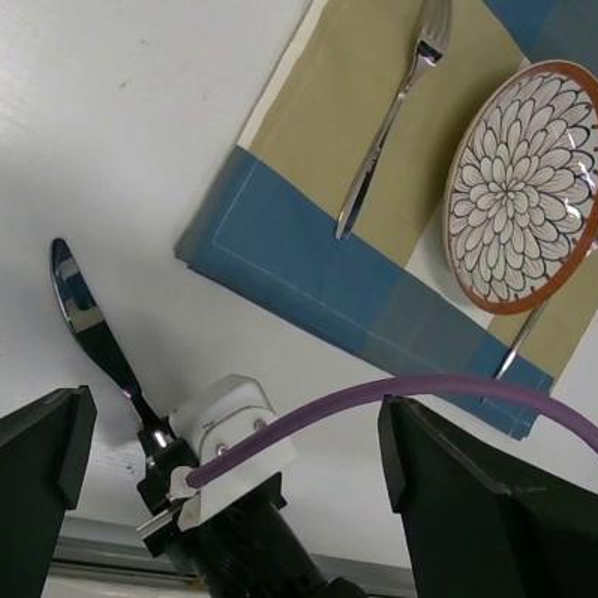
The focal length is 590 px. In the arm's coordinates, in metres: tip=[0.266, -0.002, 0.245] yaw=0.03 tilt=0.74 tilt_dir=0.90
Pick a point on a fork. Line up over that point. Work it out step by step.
Fork: pixel (438, 8)
Going straight down, the gripper lands at: (44, 250)
Offset right in the picture ≈ 0.282 m
Offset up in the picture ≈ 0.150 m
Picture right, in the arm's axes = (cos(yaw), sin(yaw)) = (cos(0.03), sin(0.03)) = (1.000, 0.030)
Picture up, in the arm's axes = (-sin(yaw), cos(yaw)) = (-0.030, 1.000)
Move = offset right × picture right + offset up × picture up = 0.282 × (1.000, 0.030) + 0.150 × (-0.030, 1.000) = (0.277, 0.158) m
Target = tip + move = (0.266, -0.002) + (0.277, 0.158) = (0.543, 0.156) m
Distance to move = √(0.277² + 0.158²) = 0.319 m
Lined up to begin with (within 0.02 m)? 0.319 ≥ 0.02, so no
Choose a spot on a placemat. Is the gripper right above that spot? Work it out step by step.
Placemat: pixel (378, 293)
Going straight down, the gripper lands at: (44, 250)
Offset right in the picture ≈ 0.254 m
Offset up in the picture ≈ -0.058 m
Picture right, in the arm's axes = (cos(yaw), sin(yaw)) = (cos(0.03), sin(0.03)) = (1.000, 0.030)
Picture up, in the arm's axes = (-sin(yaw), cos(yaw)) = (-0.030, 1.000)
Move = offset right × picture right + offset up × picture up = 0.254 × (1.000, 0.030) + (-0.058) × (-0.030, 1.000) = (0.256, -0.050) m
Target = tip + move = (0.266, -0.002) + (0.256, -0.050) = (0.522, -0.052) m
Distance to move = √(0.256² + (-0.050)²) = 0.261 m
Lined up (within 0.02 m)? 0.261 ≥ 0.02, so no
